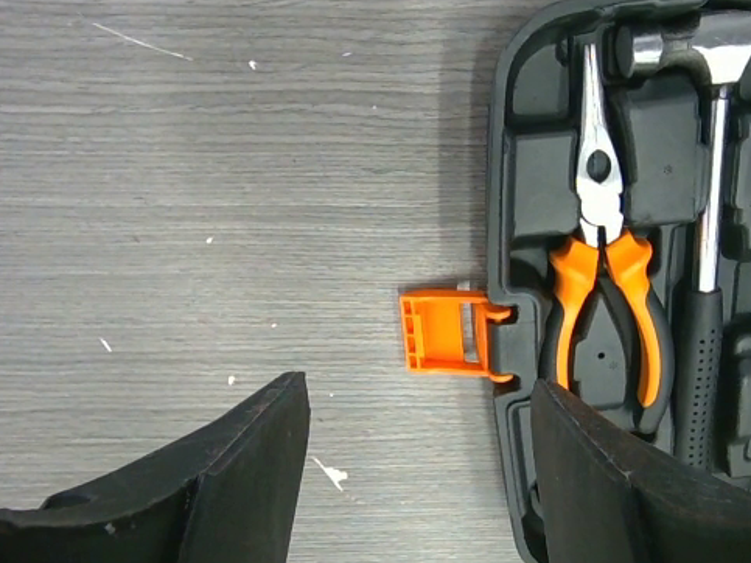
Which way should I jog the tool to line it up with the pliers seen at (x=597, y=174), left or right?
=> Right.
side-to-side offset of the hammer seen at (x=714, y=44) from fingertips
[mm]
=> 106 mm right.
Where is the flipped-out orange latch seen at (x=431, y=311) left-right relative to the gripper fingers, and how far, in mm?
=> 6 mm right.
If I'm looking through this camera, how far away is the pliers seen at (x=597, y=174), in mm?
=> About 234 mm.
